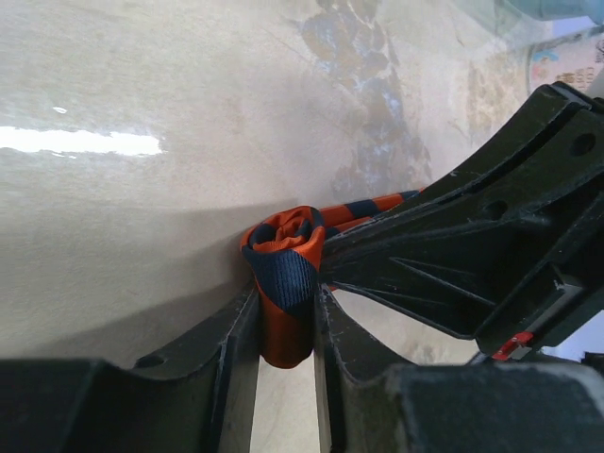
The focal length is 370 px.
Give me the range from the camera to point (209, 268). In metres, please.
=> Looks like 0.154 m.
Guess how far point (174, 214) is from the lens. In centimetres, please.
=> 14.2 cm from the camera.
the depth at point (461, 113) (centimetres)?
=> 34.2 cm.
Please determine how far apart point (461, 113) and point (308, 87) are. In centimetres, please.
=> About 21.0 cm apart.
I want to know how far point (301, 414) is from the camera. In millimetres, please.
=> Approximately 199 mm.
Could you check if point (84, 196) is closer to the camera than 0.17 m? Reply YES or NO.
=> YES
